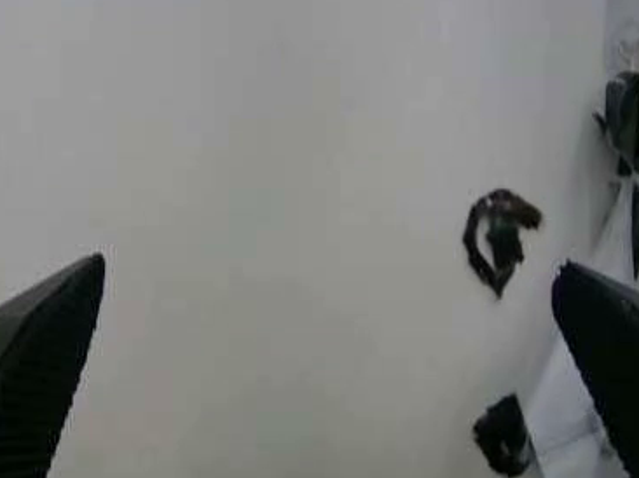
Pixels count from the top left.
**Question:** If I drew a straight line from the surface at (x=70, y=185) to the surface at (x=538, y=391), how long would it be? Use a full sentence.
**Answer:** The 3D distance between the surface at (x=70, y=185) and the surface at (x=538, y=391) comes to 38.5 cm.

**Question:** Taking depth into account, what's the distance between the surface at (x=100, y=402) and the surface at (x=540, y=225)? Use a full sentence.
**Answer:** The straight-line distance between the surface at (x=100, y=402) and the surface at (x=540, y=225) is 38.6 cm.

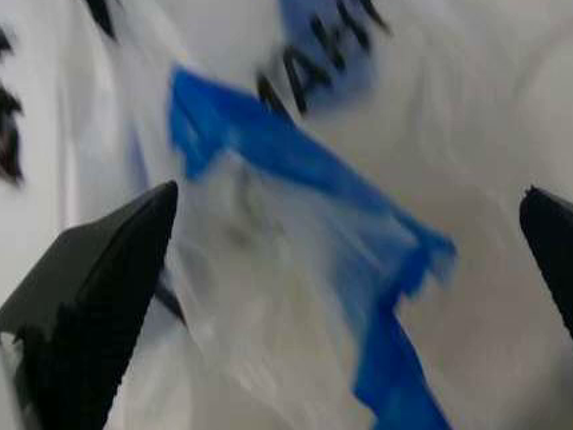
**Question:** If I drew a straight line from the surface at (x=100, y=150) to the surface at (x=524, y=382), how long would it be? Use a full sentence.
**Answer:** The 3D distance between the surface at (x=100, y=150) and the surface at (x=524, y=382) comes to 45.0 cm.

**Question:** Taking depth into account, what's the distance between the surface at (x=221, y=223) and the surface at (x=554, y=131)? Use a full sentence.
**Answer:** The straight-line distance between the surface at (x=221, y=223) and the surface at (x=554, y=131) is 31.5 cm.

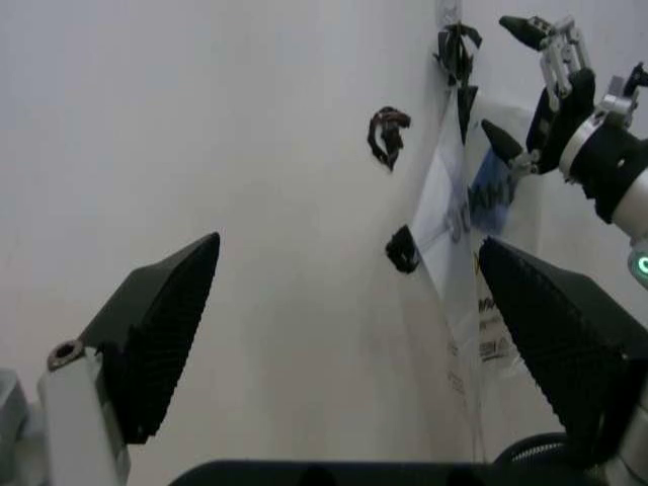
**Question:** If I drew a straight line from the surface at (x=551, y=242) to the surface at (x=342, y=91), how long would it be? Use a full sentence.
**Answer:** The 3D distance between the surface at (x=551, y=242) and the surface at (x=342, y=91) comes to 39.8 cm.

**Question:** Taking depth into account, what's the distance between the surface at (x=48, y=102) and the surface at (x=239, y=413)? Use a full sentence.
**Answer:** The straight-line distance between the surface at (x=48, y=102) and the surface at (x=239, y=413) is 40.1 cm.

